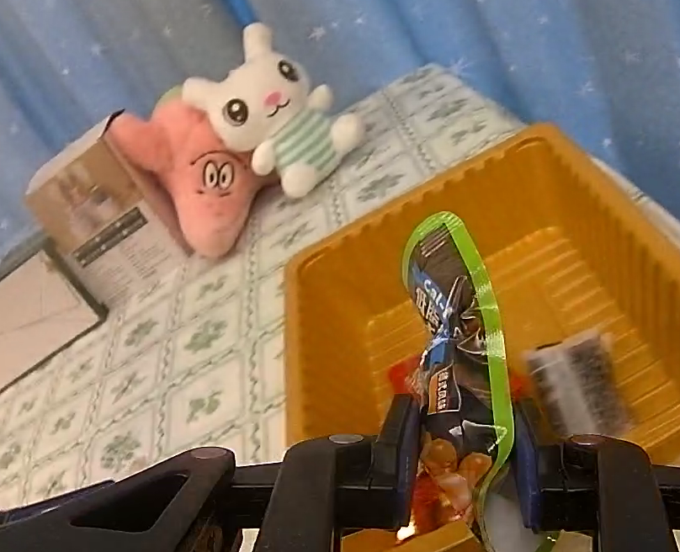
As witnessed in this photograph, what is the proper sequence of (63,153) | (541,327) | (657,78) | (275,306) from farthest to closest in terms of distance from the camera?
(657,78)
(63,153)
(275,306)
(541,327)

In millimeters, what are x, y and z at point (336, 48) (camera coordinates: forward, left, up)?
(826, 13, 309)

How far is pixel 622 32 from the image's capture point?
79.7 cm

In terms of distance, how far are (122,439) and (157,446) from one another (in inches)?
2.33

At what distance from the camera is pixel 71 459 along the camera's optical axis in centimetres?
55.6

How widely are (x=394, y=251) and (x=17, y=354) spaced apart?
58.6 centimetres

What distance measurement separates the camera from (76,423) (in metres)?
0.596

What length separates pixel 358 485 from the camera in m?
0.094

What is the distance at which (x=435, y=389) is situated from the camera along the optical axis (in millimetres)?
144

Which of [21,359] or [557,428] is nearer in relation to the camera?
[557,428]

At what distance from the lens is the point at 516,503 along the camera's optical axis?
118mm

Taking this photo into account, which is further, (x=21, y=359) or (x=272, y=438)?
(x=21, y=359)

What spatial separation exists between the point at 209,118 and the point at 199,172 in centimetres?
6.5

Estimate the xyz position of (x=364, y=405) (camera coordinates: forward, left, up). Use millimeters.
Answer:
(381, -14, -79)

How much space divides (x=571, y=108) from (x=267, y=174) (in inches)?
19.85

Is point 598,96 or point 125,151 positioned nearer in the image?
point 125,151

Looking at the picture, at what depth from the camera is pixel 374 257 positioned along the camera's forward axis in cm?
44.6

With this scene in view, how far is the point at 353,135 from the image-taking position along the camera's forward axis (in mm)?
679

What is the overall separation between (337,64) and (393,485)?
2.668ft

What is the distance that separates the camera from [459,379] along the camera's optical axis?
0.141 m

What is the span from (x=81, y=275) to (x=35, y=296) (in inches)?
2.63

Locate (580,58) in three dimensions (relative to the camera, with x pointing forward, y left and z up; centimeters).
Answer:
(85.4, -35.0, 32.8)

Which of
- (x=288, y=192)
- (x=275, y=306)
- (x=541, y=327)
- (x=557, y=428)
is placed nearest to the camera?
(x=557, y=428)
